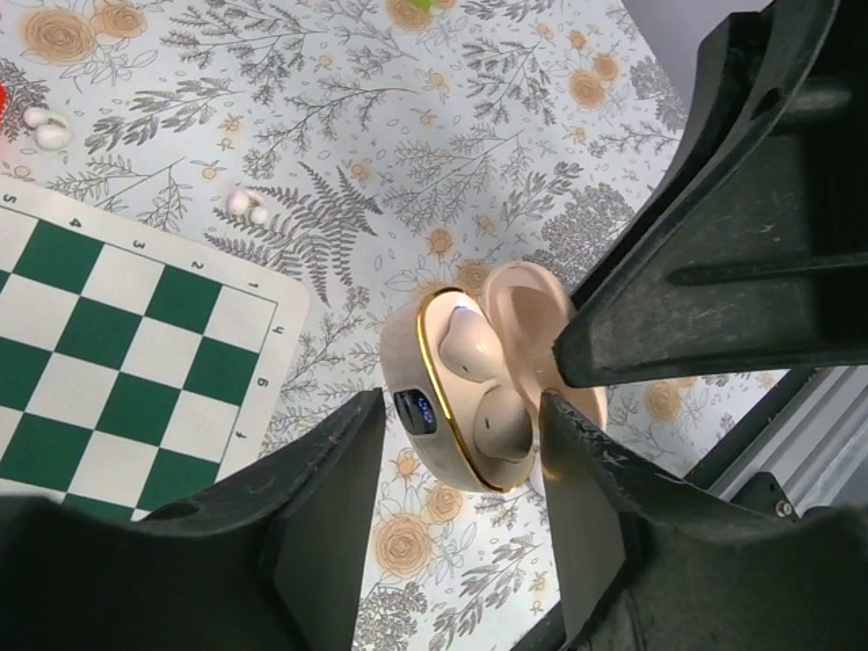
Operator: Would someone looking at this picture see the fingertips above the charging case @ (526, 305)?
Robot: No.
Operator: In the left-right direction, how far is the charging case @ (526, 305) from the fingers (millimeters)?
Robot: Should be 17 millimeters to the right.
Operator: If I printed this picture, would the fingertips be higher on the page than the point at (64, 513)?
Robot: Yes.
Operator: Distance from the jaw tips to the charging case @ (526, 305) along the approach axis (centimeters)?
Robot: The charging case @ (526, 305): 1.9 centimeters.
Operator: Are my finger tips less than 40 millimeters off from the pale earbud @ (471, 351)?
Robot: yes
